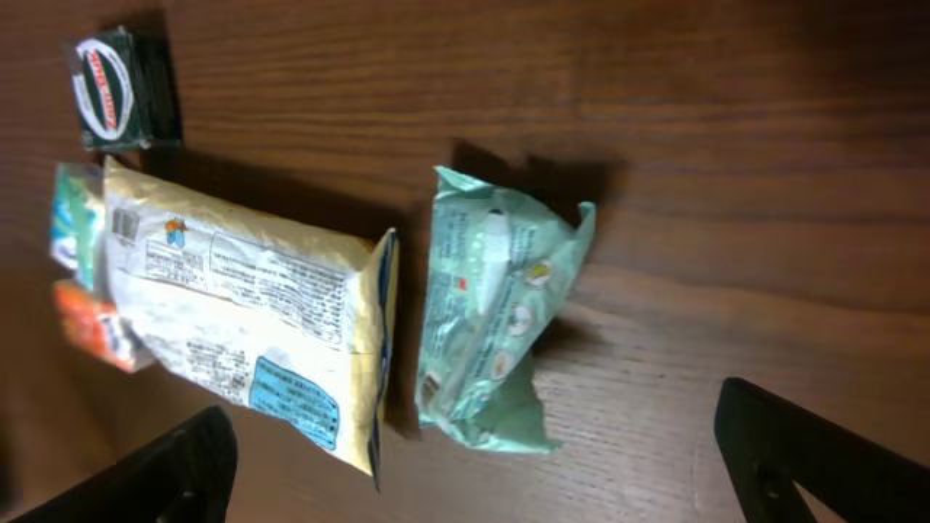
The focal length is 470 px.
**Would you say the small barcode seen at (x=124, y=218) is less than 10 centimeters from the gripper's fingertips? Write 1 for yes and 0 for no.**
0

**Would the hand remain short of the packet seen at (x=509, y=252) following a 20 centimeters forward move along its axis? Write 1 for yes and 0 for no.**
0

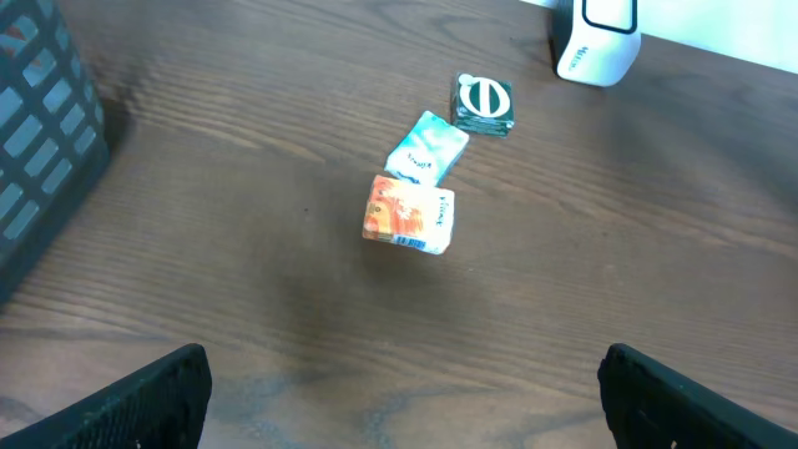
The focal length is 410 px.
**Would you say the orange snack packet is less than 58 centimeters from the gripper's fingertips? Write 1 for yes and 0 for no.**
1

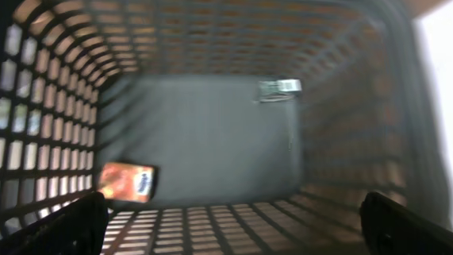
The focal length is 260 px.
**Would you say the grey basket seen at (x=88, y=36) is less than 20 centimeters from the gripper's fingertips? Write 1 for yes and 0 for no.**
0

